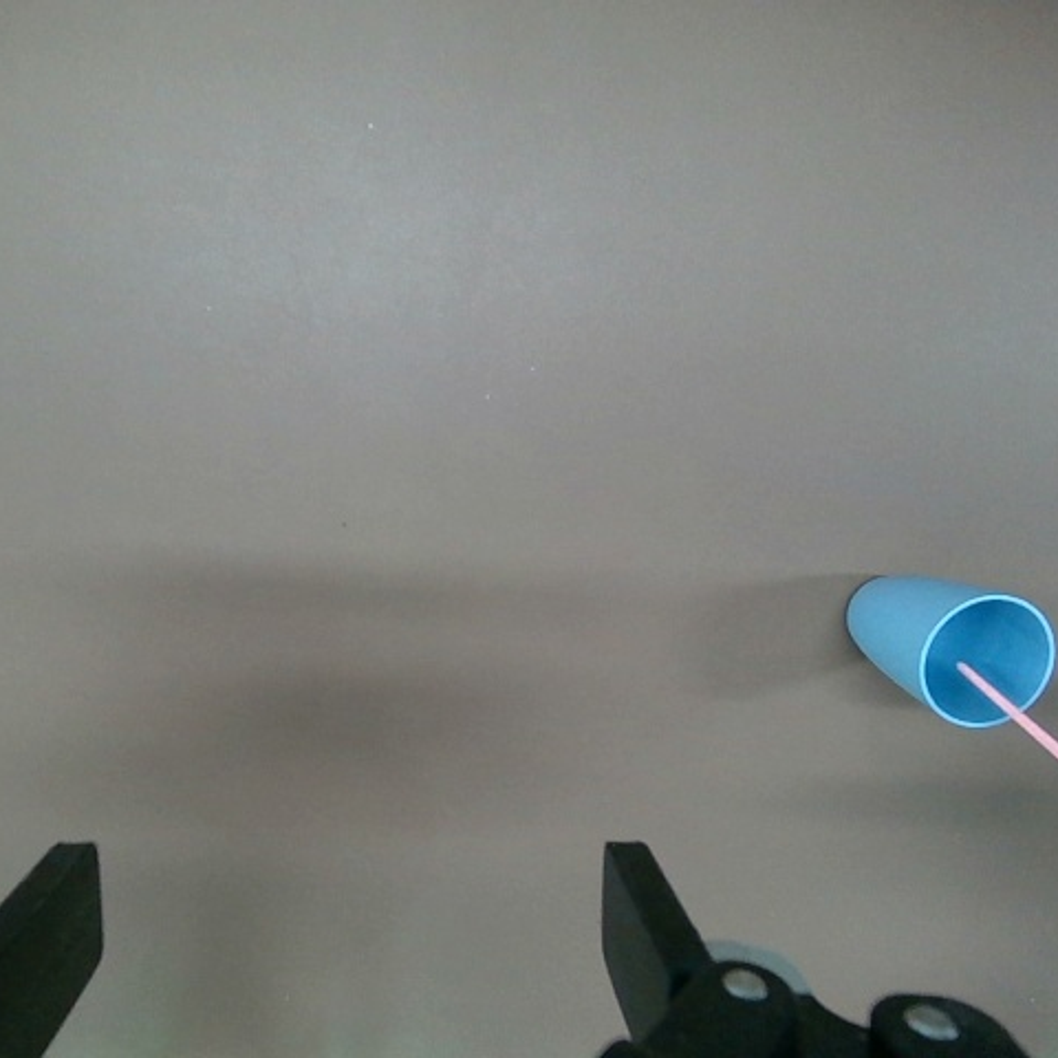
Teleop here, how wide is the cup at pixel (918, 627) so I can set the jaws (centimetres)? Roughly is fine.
For the cup at pixel (918, 627), the width is 8 centimetres.
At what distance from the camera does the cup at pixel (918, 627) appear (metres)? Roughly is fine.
From the lens, the cup at pixel (918, 627) is about 0.49 metres away.
